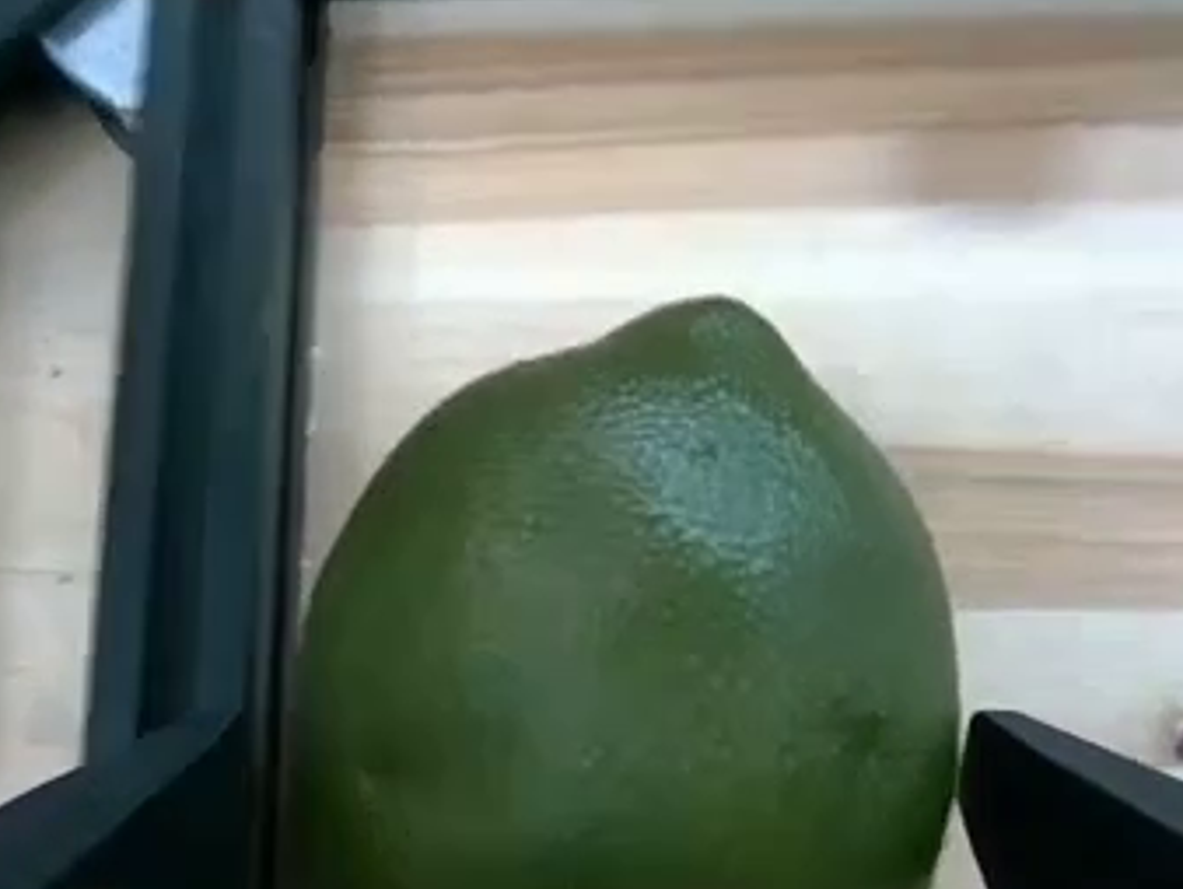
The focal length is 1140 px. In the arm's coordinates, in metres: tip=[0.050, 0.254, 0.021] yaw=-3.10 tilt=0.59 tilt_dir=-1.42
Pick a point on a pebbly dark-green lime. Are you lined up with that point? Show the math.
Pebbly dark-green lime: pixel (628, 701)
Spot straight below the gripper: (633, 763)
Gap right in the image ≈ -0.001 m
Gap up in the image ≈ 0.004 m
Image right, in the arm's axes = (cos(yaw), sin(yaw)) = (cos(-3.10), sin(-3.10)) = (-0.999, -0.042)
Image up, in the arm's axes = (-sin(yaw), cos(yaw)) = (0.042, -0.999)
Move = gap right · image right + gap up · image up = -0.001 · (-0.999, -0.042) + 0.004 · (0.042, -0.999) = (0.001, -0.004) m
Goal = tip + move = (0.050, 0.254) + (0.001, -0.004) = (0.051, 0.250) m
Length of the move = √(0.001² + (-0.004)²) = 0.004 m
Lined up (within 0.02 m)? 0.004 < 0.02, so yes
